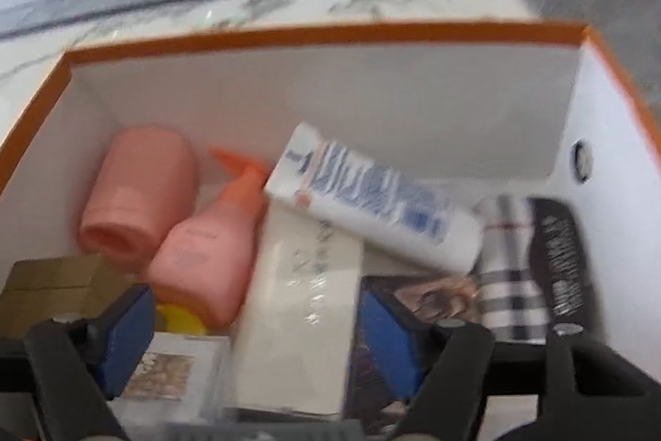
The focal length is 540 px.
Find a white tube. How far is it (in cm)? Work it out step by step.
Position in the image: (377, 210)
Opposite edges: (281, 157), (478, 256)
Size in the image = sqrt((478 - 281)^2 + (256 - 157)^2) = 220 px
True size ≈ 11.5 cm
Distance from the camera = focal length * true size / size in the image = 540 * 11.5 / 220 = 28.2 cm
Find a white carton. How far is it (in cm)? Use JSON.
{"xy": [305, 303], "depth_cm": 24.9}
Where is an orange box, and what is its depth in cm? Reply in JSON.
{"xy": [654, 132], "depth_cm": 17.9}
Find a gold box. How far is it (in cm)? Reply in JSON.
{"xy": [56, 292], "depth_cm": 21.0}
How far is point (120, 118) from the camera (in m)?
0.320
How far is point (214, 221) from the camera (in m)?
0.281
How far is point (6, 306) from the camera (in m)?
0.215
